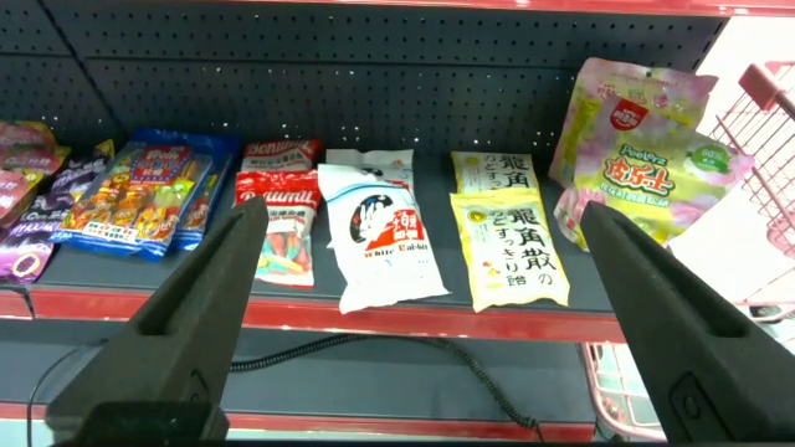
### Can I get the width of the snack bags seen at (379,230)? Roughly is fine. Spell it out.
Eleven centimetres.

